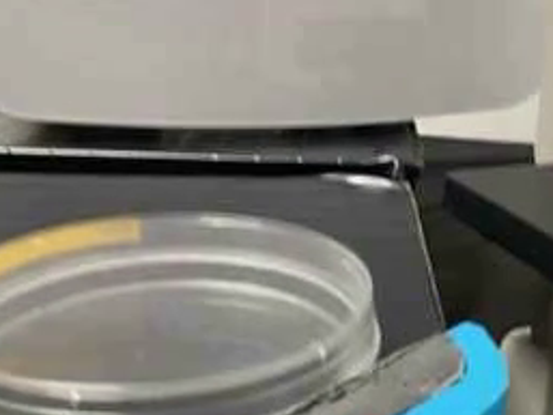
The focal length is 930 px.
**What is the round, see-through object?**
It looks like a clear petri dish.

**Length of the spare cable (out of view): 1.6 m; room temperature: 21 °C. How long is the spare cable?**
1.6 m

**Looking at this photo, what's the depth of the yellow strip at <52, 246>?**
The yellow strip at <52, 246> is at a depth of 25.3 cm.

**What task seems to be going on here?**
Handling a lab dish with a gripper

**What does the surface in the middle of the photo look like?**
It is a flat, dark grey or black surface.

